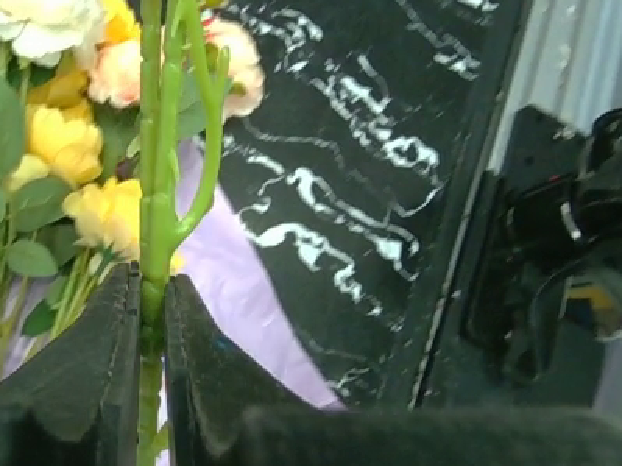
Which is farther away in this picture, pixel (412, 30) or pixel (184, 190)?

Pixel (412, 30)

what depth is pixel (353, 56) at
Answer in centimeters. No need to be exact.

About 52 centimeters

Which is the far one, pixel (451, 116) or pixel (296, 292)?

Pixel (451, 116)

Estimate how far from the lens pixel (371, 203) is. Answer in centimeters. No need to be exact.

About 49 centimeters

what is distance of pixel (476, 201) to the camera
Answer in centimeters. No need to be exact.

About 53 centimeters

